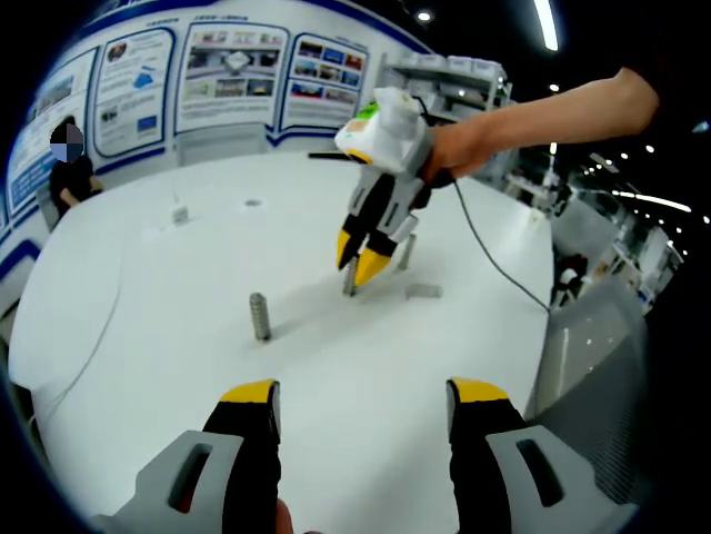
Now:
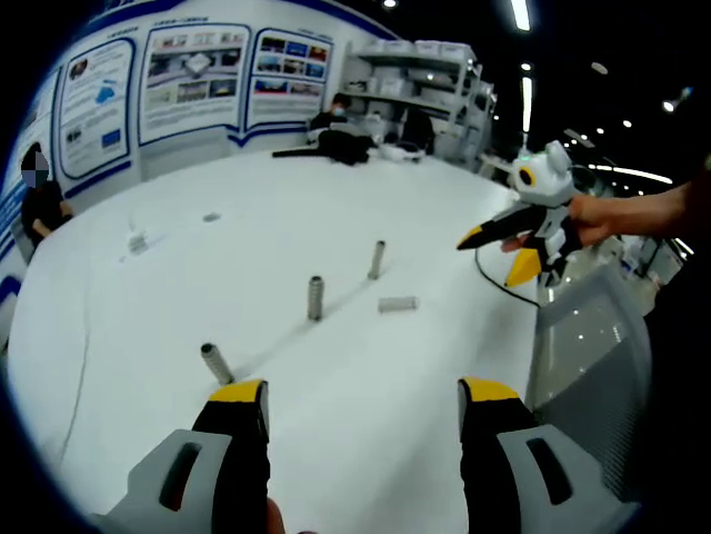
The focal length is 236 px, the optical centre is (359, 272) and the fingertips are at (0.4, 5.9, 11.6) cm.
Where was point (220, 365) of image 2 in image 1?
[263, 316]
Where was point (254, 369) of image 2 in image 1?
[289, 331]
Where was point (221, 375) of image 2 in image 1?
[260, 327]
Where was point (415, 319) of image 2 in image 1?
[439, 307]
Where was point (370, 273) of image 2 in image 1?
[400, 263]
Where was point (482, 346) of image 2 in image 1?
[499, 337]
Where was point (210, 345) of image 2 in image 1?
[258, 295]
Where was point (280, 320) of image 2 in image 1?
[314, 295]
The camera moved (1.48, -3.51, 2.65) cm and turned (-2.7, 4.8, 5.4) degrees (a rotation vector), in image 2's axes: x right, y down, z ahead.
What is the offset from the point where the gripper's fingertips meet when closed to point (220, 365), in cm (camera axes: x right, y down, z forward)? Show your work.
In image 1: (263, 316)
Lens distortion: too large to triangulate
Estimated depth ≈ 16.0 cm
Right of the camera ≈ -11.5 cm
Down from the camera ≈ 7.7 cm
From the fingertips = (right, down, depth) - fingertips = (-11.5, 7.7, 16.0) - (0.4, 5.9, 11.6) = (-11.9, 1.8, 4.4) cm
If I closed now, would that point be between the fingertips? no
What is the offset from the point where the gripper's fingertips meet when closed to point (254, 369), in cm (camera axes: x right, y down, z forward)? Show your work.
In image 1: (289, 331)
Lens distortion: too large to triangulate
Estimated depth ≈ 19.9 cm
Right of the camera ≈ -10.2 cm
Down from the camera ≈ 9.5 cm
From the fingertips = (right, down, depth) - fingertips = (-10.2, 9.5, 19.9) - (0.4, 5.9, 11.6) = (-10.6, 3.6, 8.3) cm
If I closed now, would that point be between the fingertips? no
